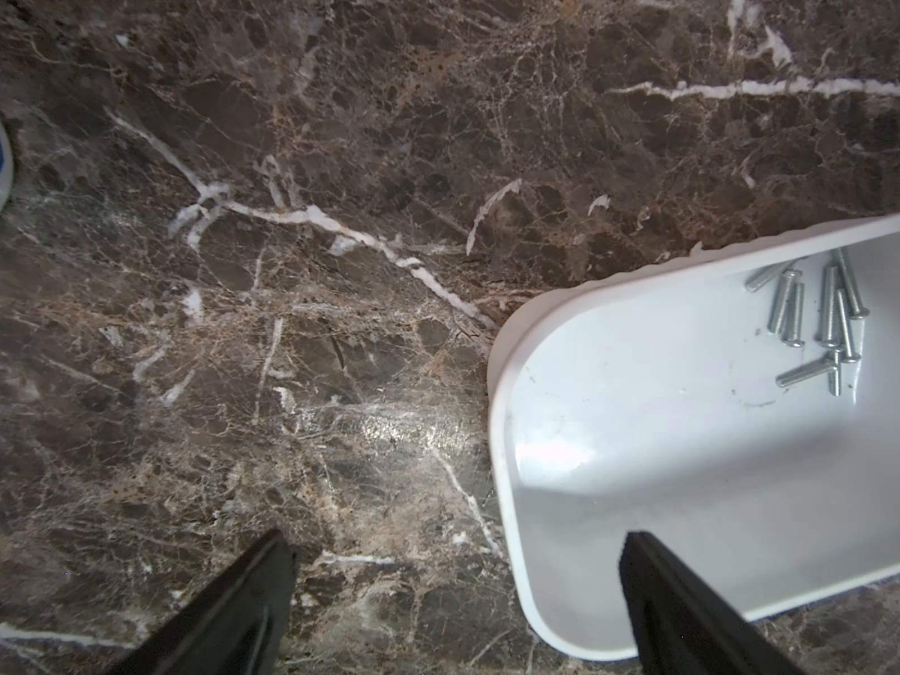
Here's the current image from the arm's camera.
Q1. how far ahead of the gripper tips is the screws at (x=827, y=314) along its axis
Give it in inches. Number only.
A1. 5.3

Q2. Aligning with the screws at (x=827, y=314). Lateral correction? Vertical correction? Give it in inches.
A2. 8.3 to the right, 0.1 up

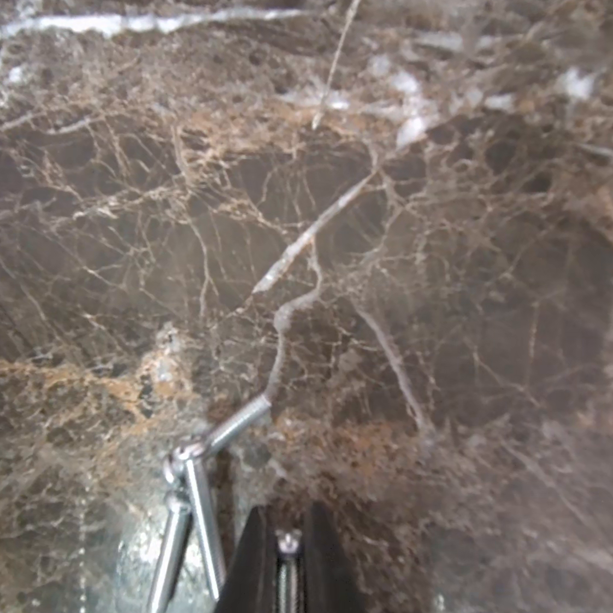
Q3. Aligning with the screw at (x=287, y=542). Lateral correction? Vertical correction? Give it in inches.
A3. 0.0 to the right, 0.1 down

